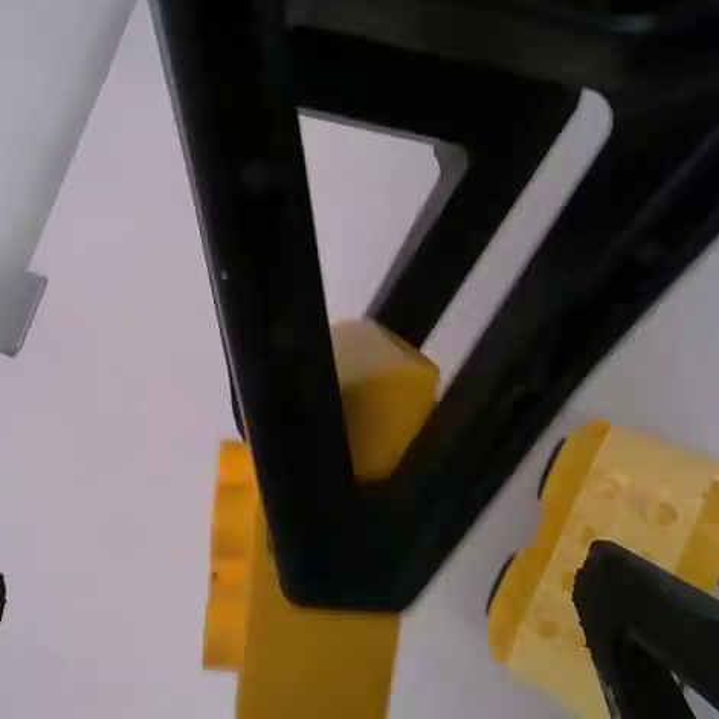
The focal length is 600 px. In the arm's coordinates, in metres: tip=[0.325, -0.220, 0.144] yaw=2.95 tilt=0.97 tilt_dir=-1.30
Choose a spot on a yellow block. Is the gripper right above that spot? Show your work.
Yellow block: at (307, 664)
Spot straight below the gripper: (510, 580)
Error right in the picture ≈ 0.014 m (measured parallel to the ground, though from here the point appears left of the landing spot)
Error up in the picture ≈ -0.010 m
Picture right, in the arm's axes = (cos(yaw), sin(yaw)) = (cos(2.95), sin(2.95)) = (-0.982, 0.190)
Picture up, in the arm's axes = (-sin(yaw), cos(yaw)) = (-0.190, -0.982)
Move = error right · picture right + error up · picture up = 0.014 · (-0.982, 0.190) + (-0.010) · (-0.190, -0.982) = (-0.012, 0.012) m
Target = tip + move = (0.325, -0.220) + (-0.012, 0.012) = (0.313, -0.208) m
Distance to move = √((-0.012)² + 0.012²) = 0.017 m
Lined up (within 0.02 m)? 0.017 < 0.02, so yes
